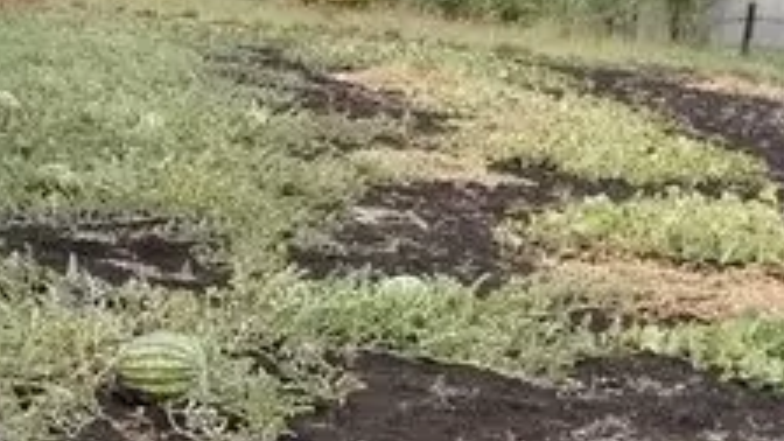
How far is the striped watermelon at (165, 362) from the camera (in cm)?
565.2
